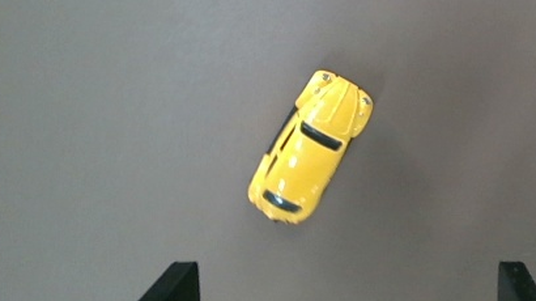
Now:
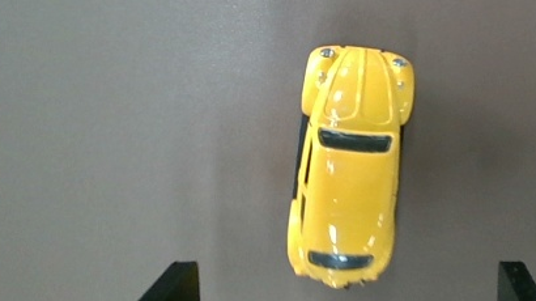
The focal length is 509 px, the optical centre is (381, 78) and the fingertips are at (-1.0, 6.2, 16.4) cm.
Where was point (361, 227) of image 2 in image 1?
[301, 188]
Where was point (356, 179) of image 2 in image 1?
[310, 160]
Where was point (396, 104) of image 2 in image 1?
[354, 124]
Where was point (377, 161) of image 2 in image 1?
[328, 154]
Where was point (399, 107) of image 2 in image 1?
[354, 127]
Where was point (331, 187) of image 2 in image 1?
[294, 158]
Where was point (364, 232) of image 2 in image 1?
[301, 192]
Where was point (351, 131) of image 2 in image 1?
[320, 130]
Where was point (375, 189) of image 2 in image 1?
[320, 170]
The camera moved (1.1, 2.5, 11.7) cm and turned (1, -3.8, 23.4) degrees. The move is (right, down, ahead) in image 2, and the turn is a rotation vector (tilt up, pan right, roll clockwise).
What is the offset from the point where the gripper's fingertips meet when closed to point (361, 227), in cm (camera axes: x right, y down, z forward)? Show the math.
Same point in image 1: (301, 188)
Lens distortion: small
With the camera's turn undone = (301, 188) rotated by (-1, 3.8, -23.4) degrees = (386, 212)
Shift in x = 386 - 361 = 25 px
Pixels from centre = 386 - 381 = 5 px
Depth = (focal length * move right - pixels from centre * move ahead) / shift = (509 * 1.1 - 5 * 11.7) / 25 = (559.9 - 58.5) / 25 = 501.4 / 25 = 20.1 cm
Right of the camera = (x - centre x) * depth / focal length = (361 - 381) * 20.1 / 509 = -0.8 cm
Down from the camera = (y - centre y) * depth / focal length = (227 - 78) * 20.1 / 509 = 5.9 cm
From the fingertips = (right, down, depth) - fingertips = (-0.8, 5.9, 20.1) - (-1.0, 6.2, 16.4) = (0.2, -0.3, 3.7) cm
Between the fingers? no
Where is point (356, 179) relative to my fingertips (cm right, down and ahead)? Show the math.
Same point in image 1: (310, 160)
Lens distortion: small
With the camera's turn undone = (310, 160) rotated by (-1, 3.8, -23.4) degrees = (383, 183)
Shift in x = 383 - 356 = 27 px
Pixels from centre = 383 - 381 = 2 px
Depth = (focal length * move right - pixels from centre * move ahead) / shift = (509 * 1.1 - 2 * 11.7) / 27 = (559.9 - 23.4) / 27 = 536.5 / 27 = 19.9 cm
Right of the camera = (x - centre x) * depth / focal length = (356 - 381) * 19.9 / 509 = -1.0 cm
Down from the camera = (y - centre y) * depth / focal length = (179 - 78) * 19.9 / 509 = 3.9 cm
From the fingertips = (right, down, depth) - fingertips = (-1.0, 3.9, 19.9) - (-1.0, 6.2, 16.4) = (0.0, -2.3, 3.5) cm
Between the fingers? no
